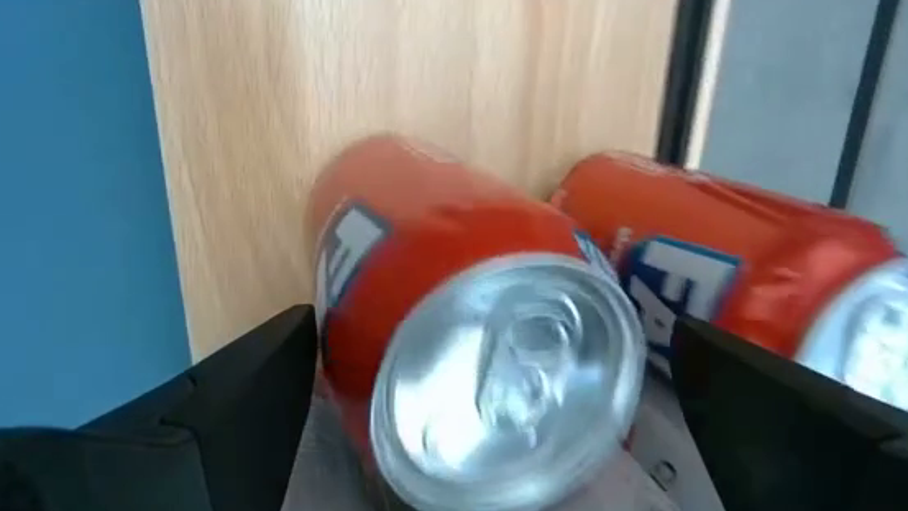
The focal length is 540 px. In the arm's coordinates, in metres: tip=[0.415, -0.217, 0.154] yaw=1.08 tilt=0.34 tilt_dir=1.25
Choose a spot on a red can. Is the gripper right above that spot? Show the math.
Red can: at (481, 332)
Where the gripper would land: (501, 342)
Offset right in the image ≈ -0.005 m
Offset up in the image ≈ 0.003 m
Image right, in the arm's axes = (cos(yaw), sin(yaw)) = (cos(1.08), sin(1.08)) = (0.471, 0.882)
Image up, in the arm's axes = (-sin(yaw), cos(yaw)) = (-0.882, 0.471)
Move = offset right × image right + offset up × image up = -0.005 × (0.471, 0.882) + 0.003 × (-0.882, 0.471) = (-0.005, -0.003) m
Goal = tip + move = (0.415, -0.217) + (-0.005, -0.003) = (0.410, -0.220) m
Length of the move = √((-0.005)² + (-0.003)²) = 0.006 m
Lined up (within 0.02 m)? 0.006 < 0.02, so yes
